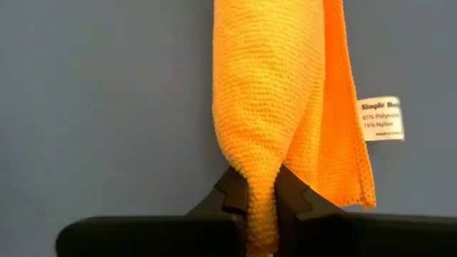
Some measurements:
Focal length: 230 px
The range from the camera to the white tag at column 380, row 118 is twelve centimetres.
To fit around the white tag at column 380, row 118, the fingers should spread two centimetres.
